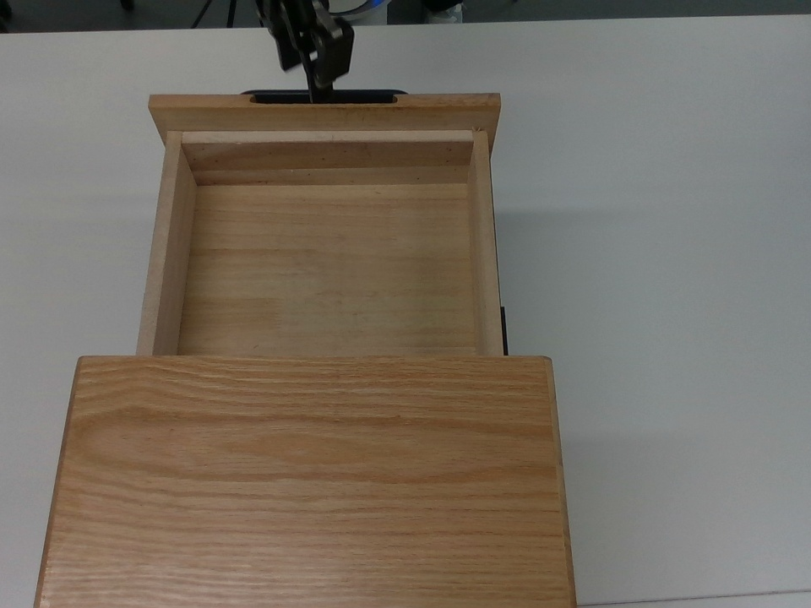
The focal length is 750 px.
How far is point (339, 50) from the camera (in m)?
0.604
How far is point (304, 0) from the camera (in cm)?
57.8
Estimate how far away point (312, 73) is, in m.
0.639
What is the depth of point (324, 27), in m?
0.584
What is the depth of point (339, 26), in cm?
58.4
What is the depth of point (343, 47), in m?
0.597
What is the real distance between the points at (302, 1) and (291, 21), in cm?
2.8
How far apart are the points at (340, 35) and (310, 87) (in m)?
0.088
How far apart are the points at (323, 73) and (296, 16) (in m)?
0.048
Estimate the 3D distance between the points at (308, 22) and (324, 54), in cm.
2.8
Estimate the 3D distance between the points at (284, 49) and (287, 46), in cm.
0.4
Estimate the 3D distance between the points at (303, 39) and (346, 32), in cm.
5.5
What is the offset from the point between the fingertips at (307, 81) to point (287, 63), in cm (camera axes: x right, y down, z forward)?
-1.8, -1.7, 0.2
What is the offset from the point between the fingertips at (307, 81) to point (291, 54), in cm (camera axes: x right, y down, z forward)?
-1.4, -2.4, -0.3
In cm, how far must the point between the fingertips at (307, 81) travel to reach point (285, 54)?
3.0
